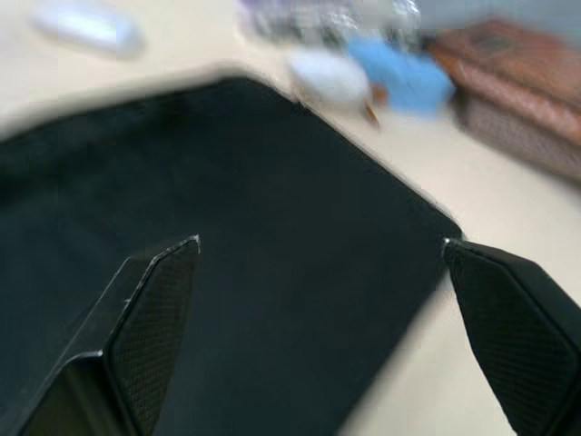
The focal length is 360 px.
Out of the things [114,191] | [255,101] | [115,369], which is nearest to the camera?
[115,369]

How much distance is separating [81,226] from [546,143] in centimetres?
48.9

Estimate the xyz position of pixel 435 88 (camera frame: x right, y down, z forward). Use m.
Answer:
(0.192, -0.166, 0.468)

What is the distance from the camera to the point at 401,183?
0.35 meters

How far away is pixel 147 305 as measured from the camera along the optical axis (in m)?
0.07

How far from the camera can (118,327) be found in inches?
2.39

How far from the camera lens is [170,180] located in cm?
27.9

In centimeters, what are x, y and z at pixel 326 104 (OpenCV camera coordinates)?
(4.6, -13.8, 45.0)

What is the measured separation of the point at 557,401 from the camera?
0.06 metres

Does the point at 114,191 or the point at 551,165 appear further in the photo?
the point at 551,165

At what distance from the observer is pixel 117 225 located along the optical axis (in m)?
0.24

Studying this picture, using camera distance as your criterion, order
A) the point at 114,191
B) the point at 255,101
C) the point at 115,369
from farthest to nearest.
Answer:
1. the point at 255,101
2. the point at 114,191
3. the point at 115,369

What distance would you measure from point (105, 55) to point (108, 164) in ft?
0.71

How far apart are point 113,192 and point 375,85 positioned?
34.8cm

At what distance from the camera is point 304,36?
54.3 cm

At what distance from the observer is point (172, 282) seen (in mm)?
82

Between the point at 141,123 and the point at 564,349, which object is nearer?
the point at 564,349

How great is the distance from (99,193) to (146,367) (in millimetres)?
221

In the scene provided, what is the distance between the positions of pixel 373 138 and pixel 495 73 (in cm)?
21.2

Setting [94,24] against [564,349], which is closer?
[564,349]

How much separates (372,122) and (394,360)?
1.028 ft

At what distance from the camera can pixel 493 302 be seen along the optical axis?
0.08 m

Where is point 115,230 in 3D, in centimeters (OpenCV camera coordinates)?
(-11.6, 1.1, 23.7)
